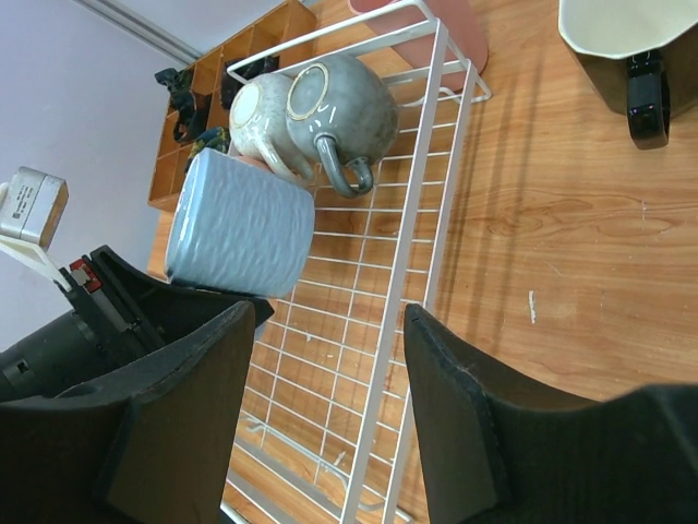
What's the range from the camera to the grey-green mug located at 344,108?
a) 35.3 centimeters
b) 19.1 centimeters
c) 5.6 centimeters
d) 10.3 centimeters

a)

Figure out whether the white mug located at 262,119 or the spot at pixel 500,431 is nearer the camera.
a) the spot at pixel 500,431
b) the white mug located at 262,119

a)

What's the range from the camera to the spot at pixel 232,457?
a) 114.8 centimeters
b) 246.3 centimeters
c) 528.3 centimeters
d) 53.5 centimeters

d)

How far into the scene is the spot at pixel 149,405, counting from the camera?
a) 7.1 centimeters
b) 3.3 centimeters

a)

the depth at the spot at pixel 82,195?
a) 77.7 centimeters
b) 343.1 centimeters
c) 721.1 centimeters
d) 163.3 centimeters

a)

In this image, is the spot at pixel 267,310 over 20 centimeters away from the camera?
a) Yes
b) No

a)

